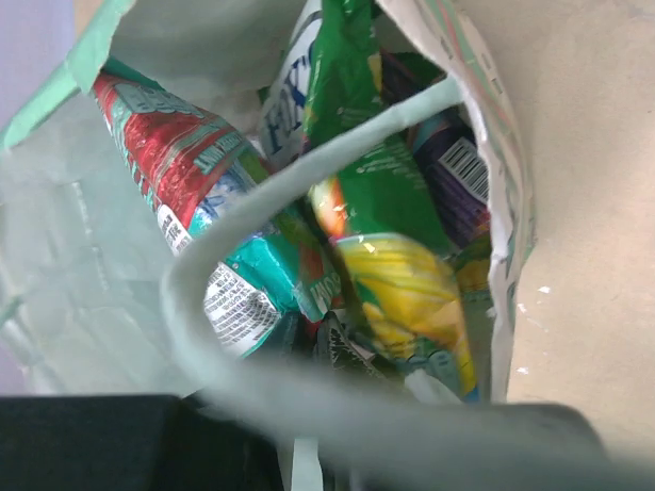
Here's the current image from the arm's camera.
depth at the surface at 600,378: 12.4 inches.
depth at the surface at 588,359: 12.3 inches.
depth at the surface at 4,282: 6.8 inches.
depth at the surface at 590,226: 11.5 inches.
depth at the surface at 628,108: 10.5 inches.
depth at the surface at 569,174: 11.3 inches.
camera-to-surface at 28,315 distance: 7.2 inches.
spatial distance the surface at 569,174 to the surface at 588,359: 5.7 inches.
